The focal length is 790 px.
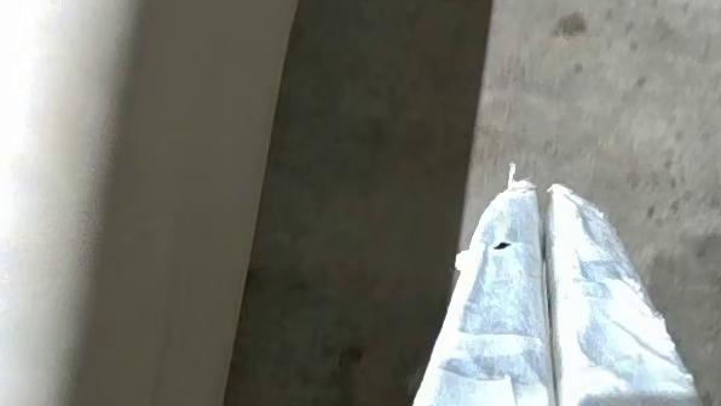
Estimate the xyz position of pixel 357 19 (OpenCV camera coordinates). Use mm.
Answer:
(0, -152, 677)

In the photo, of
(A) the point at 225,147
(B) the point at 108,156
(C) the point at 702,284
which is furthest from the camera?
(C) the point at 702,284

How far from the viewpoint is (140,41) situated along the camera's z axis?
24.5 cm

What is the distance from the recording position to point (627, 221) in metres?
0.628

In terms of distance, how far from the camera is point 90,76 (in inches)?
9.36

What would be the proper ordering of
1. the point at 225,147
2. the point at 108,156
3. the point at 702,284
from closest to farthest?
the point at 108,156
the point at 225,147
the point at 702,284

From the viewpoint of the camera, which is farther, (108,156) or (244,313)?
(244,313)

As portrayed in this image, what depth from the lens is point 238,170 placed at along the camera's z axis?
0.412m

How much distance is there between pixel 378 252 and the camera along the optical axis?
640 mm

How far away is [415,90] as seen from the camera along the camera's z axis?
66.2 centimetres

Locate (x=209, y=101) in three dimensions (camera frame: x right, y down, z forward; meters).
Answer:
(-0.059, -0.040, 0.331)

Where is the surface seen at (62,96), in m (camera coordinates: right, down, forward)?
(-0.087, -0.031, 0.247)

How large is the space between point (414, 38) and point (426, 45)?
0.012 m

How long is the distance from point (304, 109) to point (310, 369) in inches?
8.34

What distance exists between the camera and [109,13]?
9.35 inches

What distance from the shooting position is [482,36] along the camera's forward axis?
0.666 metres

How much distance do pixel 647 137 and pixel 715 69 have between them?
8.5 cm

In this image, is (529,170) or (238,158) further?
(529,170)

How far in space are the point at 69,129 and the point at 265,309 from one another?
0.411 metres

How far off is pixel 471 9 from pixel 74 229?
501 mm

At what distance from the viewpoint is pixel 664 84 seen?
0.645 metres

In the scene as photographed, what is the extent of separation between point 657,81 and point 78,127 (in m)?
0.531
